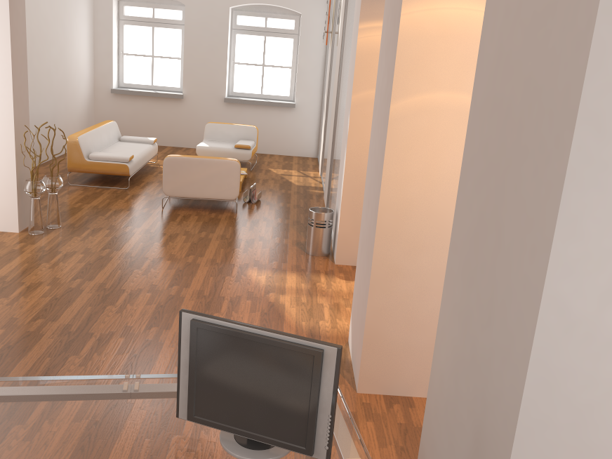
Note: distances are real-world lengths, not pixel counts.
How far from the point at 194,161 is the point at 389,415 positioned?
4.54 m

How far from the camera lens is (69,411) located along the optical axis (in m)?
2.08

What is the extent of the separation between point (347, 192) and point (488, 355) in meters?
4.40

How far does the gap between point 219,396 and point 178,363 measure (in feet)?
0.55

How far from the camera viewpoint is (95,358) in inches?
155

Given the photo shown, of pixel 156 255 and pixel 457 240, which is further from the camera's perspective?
pixel 156 255

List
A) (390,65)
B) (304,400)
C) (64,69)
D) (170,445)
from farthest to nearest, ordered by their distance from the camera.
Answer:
(64,69)
(390,65)
(170,445)
(304,400)

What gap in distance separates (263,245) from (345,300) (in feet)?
5.01

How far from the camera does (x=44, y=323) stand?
171 inches

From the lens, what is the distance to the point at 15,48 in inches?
227

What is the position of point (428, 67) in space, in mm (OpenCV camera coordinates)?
(642, -852, 3258)

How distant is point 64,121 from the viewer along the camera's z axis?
10234mm

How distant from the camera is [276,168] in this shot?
10.6 metres

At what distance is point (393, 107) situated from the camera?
3.31 metres

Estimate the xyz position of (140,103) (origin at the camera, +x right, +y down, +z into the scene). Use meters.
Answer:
(-3.11, -2.37, 11.67)

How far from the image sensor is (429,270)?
141 inches

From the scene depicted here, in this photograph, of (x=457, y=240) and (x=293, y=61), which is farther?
(x=293, y=61)

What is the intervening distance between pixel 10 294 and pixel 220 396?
3.45 metres

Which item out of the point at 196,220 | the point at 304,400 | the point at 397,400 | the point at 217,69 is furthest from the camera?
the point at 217,69

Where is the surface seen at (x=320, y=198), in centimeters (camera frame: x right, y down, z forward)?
(20, -43, 868)

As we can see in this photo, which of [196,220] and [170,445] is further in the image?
[196,220]

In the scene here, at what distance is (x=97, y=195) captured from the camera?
7.86 m

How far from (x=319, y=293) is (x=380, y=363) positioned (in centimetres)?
160
